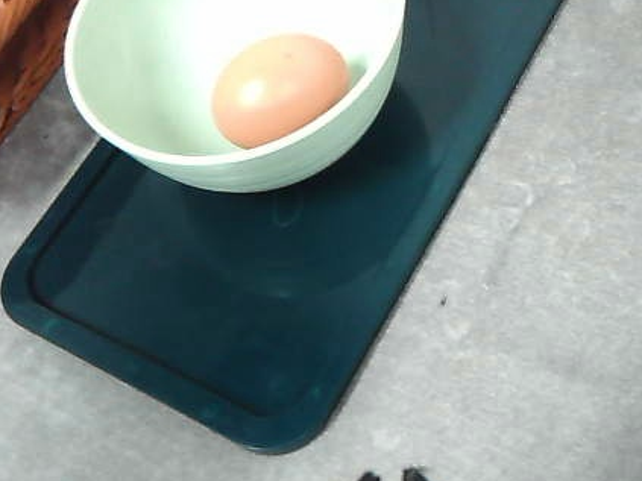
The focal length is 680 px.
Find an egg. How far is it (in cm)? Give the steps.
Pixel: (278, 90)
Edge pixels: (216, 122), (337, 50)
Apparent span = sqrt((337 - 216)**2 + (122 - 50)**2) = 141 px
Physical span ~ 5.7 cm
Depth = focal length * physical span / apparent span = 680 * 5.7 / 141 = 27.5 cm
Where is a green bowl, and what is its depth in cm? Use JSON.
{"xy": [178, 134], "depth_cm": 29.6}
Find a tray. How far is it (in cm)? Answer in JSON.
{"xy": [269, 269], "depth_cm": 28.8}
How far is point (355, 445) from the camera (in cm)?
26.1
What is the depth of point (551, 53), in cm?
30.9
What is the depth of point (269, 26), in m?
0.31
